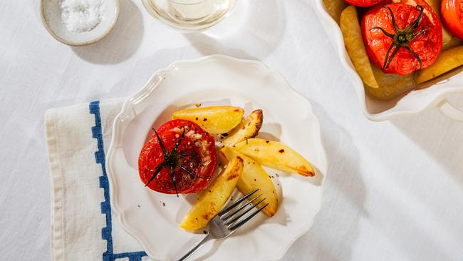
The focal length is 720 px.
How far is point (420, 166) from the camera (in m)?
0.795
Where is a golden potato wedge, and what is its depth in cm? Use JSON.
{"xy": [356, 45], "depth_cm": 70.5}
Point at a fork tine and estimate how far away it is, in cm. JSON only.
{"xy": [243, 213], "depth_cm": 74.6}
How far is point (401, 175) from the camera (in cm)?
79.4
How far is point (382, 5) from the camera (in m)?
0.705
